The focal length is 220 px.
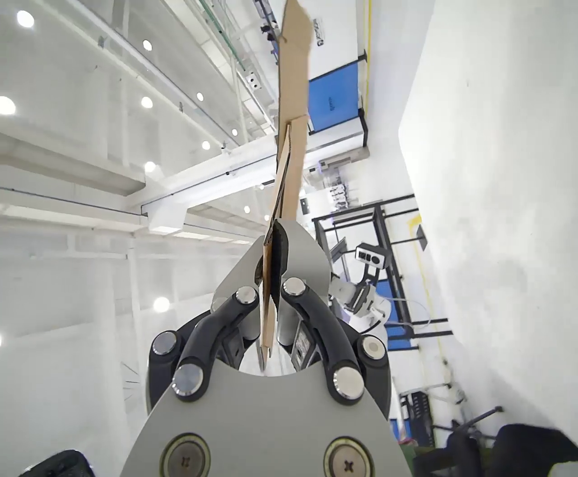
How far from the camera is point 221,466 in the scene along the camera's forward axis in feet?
0.145

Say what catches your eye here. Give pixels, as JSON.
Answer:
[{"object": "cardboard", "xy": [292, 134]}]

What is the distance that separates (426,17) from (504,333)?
2.092 metres

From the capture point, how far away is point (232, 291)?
0.302 ft

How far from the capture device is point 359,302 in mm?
423

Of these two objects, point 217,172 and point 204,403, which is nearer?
point 204,403

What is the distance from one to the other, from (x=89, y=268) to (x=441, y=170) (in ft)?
12.525

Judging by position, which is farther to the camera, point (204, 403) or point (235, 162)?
point (235, 162)

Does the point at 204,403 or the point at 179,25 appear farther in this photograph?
the point at 179,25

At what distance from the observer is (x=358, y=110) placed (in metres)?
3.853

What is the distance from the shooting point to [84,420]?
7.657 ft

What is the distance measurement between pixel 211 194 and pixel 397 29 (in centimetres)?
326.1

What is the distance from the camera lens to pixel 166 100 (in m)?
4.210

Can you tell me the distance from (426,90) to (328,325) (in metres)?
0.523

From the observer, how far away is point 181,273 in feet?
13.161

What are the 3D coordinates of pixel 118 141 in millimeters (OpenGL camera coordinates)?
(-2461, 1412, -3290)

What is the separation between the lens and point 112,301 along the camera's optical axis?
298.4 cm

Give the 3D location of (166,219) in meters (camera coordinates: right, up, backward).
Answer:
(-1.832, 0.201, -3.588)
